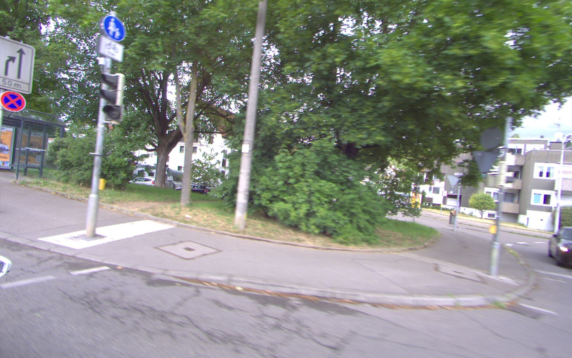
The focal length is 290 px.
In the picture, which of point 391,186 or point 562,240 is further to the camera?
point 391,186

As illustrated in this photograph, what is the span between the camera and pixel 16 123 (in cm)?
1345

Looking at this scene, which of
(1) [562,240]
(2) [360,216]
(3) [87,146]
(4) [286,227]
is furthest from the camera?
(1) [562,240]

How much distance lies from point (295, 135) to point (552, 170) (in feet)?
117

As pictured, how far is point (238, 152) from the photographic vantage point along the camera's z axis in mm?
9184

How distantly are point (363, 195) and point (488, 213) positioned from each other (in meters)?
37.6

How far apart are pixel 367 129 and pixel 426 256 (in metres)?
4.05

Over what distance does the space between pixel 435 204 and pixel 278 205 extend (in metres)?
56.0

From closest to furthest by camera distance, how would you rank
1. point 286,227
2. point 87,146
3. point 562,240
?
point 286,227, point 87,146, point 562,240

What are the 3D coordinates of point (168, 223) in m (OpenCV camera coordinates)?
(-3.06, 0.90, 7.55)

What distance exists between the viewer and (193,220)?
8246mm

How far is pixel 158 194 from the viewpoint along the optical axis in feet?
46.3

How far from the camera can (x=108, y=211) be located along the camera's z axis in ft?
26.4

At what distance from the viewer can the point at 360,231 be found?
28.9 feet

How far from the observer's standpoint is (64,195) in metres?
9.49

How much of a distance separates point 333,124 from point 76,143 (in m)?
9.15

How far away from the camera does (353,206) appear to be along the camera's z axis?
8.32 meters

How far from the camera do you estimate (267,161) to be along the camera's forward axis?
9.99 metres

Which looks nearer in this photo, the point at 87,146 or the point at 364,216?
the point at 364,216

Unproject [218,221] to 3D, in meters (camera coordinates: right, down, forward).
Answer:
(-1.95, 0.94, 8.35)

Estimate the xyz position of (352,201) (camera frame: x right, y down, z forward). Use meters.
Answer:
(1.85, 0.40, 8.34)

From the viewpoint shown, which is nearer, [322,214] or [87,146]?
[322,214]

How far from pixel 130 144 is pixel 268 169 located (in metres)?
6.04
